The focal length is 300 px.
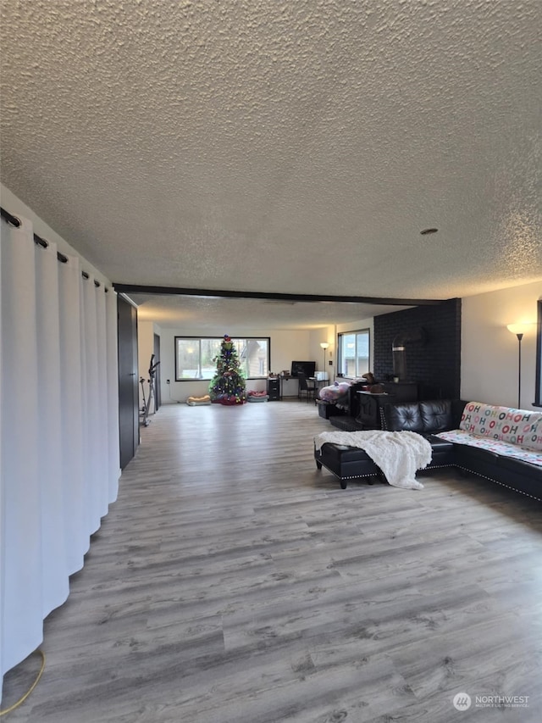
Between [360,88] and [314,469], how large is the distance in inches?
149

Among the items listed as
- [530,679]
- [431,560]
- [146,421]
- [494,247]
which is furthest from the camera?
[146,421]

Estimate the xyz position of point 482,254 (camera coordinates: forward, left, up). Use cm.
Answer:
(271, -190, 96)

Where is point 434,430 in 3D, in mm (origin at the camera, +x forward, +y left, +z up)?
(4383, -2374, -999)

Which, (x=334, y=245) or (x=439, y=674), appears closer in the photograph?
(x=439, y=674)

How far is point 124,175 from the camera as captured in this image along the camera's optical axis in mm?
1446

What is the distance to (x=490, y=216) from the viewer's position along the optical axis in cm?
194

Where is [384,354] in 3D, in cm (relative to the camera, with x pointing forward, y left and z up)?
(671, -254, 15)

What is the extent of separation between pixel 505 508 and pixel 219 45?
153 inches

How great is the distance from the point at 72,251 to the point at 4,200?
90 centimetres

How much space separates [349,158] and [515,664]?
8.11 feet

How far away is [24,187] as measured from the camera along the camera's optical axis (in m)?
1.56

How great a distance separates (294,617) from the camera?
1.69 meters

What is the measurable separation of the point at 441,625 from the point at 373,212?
2387mm

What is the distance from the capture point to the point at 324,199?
170 cm

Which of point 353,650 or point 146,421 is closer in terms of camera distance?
point 353,650

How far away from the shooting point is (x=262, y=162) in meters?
1.35

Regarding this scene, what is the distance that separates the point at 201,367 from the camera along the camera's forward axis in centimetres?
990

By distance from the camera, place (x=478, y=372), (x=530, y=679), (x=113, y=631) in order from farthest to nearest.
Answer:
(x=478, y=372), (x=113, y=631), (x=530, y=679)

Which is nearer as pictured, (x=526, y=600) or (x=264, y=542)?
(x=526, y=600)

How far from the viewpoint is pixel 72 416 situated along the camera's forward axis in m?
2.00

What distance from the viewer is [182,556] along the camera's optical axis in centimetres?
223

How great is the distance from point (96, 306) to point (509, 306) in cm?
503
